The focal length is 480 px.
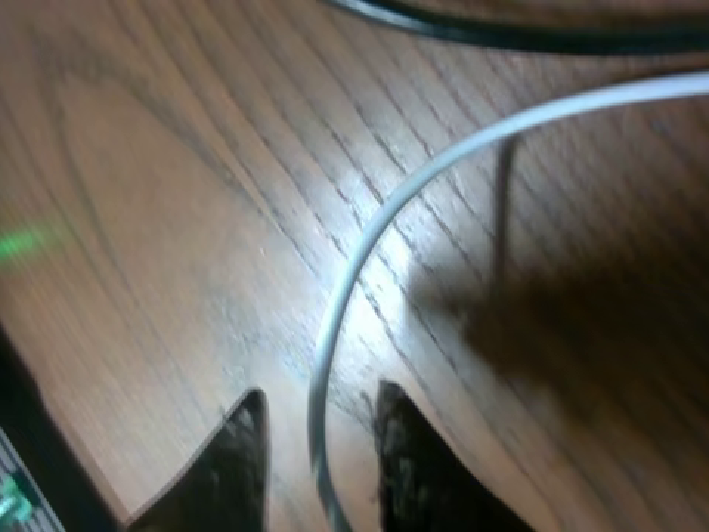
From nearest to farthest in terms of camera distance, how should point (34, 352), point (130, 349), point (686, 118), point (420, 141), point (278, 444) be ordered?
point (686, 118), point (420, 141), point (278, 444), point (130, 349), point (34, 352)

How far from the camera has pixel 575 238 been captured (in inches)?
3.62

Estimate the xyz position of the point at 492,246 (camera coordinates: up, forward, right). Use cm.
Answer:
(0.4, 10.0, 2.8)

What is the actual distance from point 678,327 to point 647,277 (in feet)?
0.033

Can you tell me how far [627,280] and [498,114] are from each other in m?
0.038

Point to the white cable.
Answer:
(324, 371)

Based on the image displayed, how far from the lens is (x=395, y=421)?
7.9 centimetres

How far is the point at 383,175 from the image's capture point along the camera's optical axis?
106mm

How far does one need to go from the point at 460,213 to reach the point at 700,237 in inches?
1.56

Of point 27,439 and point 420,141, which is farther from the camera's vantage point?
point 27,439

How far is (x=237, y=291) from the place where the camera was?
0.140 meters

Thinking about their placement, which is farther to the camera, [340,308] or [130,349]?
[130,349]

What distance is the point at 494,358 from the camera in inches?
4.20

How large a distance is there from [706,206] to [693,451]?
0.046 m

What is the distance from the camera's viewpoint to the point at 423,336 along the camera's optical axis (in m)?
0.114

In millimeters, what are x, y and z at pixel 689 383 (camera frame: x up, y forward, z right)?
(-21, 90, 59)

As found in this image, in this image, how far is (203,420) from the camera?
168 millimetres

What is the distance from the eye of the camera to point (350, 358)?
0.126 metres
